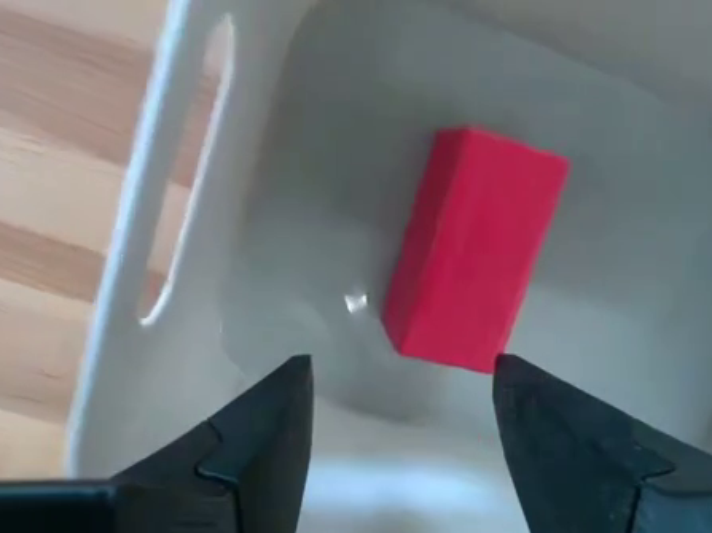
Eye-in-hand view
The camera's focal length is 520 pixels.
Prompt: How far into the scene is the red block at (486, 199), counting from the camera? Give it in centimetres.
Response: The depth is 13.5 centimetres.

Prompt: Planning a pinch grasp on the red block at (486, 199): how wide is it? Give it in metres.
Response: I'd put it at 0.039 metres.

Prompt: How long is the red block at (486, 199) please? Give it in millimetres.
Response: Probably 62 millimetres.

